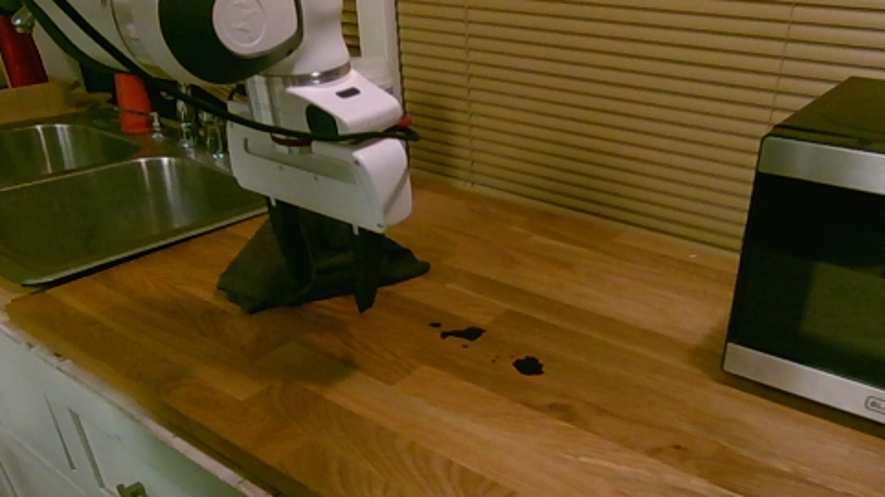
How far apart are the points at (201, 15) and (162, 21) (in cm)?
2.4
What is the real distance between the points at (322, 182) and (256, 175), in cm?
9.1
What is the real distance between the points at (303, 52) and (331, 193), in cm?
11.5
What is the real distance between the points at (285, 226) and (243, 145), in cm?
8.1
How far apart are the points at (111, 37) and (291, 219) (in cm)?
23.0
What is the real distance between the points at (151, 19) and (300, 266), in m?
0.293
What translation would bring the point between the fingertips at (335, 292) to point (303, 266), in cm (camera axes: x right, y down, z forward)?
-3.4, -2.7, 1.0
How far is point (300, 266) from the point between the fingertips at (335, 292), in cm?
4.5
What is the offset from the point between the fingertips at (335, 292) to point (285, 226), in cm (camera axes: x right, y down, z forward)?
-4.2, -6.2, -2.3
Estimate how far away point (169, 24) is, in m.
0.460
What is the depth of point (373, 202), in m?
0.593
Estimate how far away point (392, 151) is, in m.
0.590
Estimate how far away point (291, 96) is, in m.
0.566
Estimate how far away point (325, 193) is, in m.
0.627
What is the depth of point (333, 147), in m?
0.581
